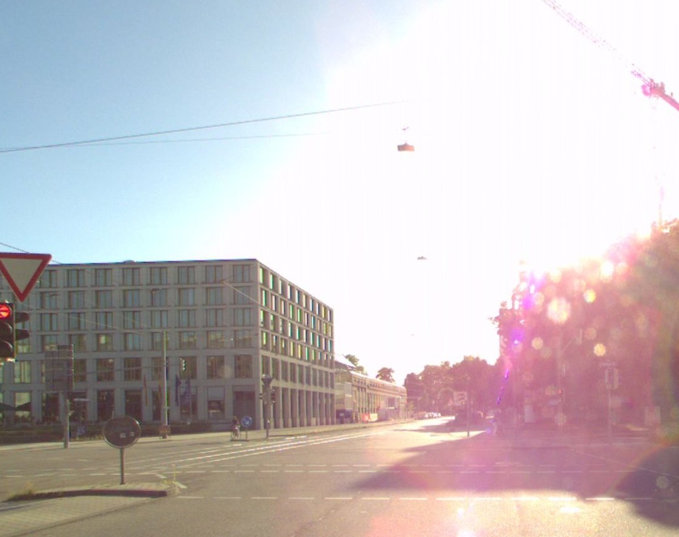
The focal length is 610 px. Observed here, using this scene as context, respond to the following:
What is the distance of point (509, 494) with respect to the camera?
1076 cm

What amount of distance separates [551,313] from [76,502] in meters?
39.1

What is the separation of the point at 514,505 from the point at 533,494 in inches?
54.9

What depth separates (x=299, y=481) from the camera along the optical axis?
1407 cm

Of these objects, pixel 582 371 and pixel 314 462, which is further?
pixel 582 371

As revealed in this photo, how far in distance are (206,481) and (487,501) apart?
24.4 ft

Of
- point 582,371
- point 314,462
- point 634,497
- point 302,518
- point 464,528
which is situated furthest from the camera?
point 582,371

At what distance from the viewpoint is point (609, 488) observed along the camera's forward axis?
11150 mm

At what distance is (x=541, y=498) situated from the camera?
1012 cm

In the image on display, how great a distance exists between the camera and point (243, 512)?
9962mm

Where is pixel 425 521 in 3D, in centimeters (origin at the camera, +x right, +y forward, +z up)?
(118, 832, -353)

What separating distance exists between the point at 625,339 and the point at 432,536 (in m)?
37.3

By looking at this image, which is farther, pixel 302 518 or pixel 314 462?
pixel 314 462

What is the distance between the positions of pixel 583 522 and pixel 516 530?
45.4 inches

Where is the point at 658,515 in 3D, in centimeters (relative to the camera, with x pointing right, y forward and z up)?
(471, 789, -354)

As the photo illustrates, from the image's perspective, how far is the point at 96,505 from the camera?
35.9ft

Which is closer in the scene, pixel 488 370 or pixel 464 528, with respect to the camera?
pixel 464 528

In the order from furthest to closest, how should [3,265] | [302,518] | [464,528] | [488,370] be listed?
1. [488,370]
2. [3,265]
3. [302,518]
4. [464,528]

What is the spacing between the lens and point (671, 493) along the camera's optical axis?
990 centimetres

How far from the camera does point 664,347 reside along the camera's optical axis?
37.9 metres

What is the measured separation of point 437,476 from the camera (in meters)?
14.5

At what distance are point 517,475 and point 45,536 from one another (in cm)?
979

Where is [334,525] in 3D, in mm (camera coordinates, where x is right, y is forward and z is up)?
(-101, 8306, -3497)
